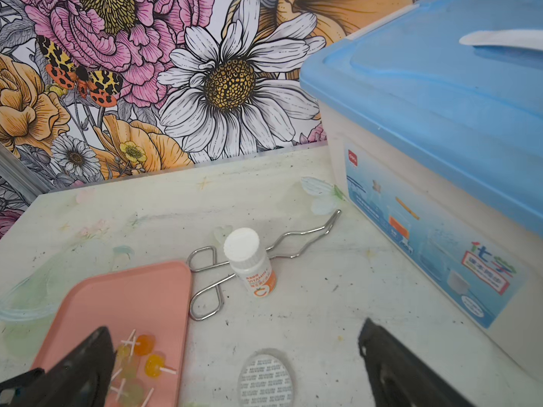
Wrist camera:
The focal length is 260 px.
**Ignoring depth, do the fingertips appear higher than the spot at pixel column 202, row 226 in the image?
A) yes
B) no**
B

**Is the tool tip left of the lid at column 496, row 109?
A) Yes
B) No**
A

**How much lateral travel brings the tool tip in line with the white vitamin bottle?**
7 millimeters right.

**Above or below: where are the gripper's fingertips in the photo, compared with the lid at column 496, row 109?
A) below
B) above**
A

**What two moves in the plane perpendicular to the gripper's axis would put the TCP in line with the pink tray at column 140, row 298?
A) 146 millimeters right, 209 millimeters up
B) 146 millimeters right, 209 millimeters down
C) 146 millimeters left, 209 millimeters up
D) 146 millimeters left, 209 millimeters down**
D

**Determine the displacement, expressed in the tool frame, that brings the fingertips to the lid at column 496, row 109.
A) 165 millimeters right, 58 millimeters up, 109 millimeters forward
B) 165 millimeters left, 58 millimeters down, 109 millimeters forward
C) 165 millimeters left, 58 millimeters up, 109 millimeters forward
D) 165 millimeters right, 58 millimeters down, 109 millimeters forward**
A

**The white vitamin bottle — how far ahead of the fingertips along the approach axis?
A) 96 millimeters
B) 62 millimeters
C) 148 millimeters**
C

